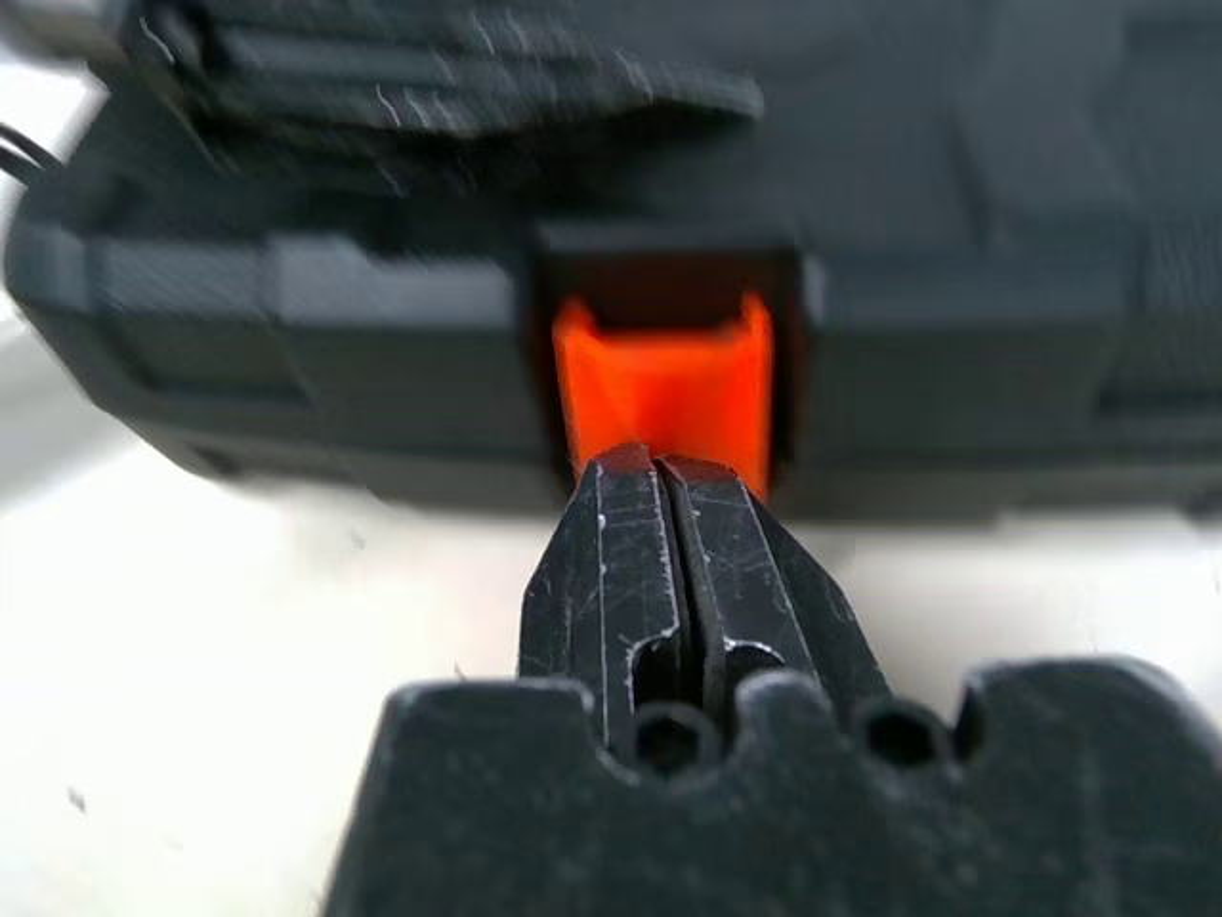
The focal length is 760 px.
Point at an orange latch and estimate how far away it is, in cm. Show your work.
Location: (690, 392)
Edges: (562, 396), (770, 396)
Apparent span = 770 − 562 = 208 px
Physical span ≈ 3.0 cm
Distance from the camera = focal length × physical span ÷ apparent span = 760 × 3.0 ÷ 208 = 11.0 cm
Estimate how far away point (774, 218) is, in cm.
10.1
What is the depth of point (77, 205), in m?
0.118
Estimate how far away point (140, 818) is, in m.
0.119
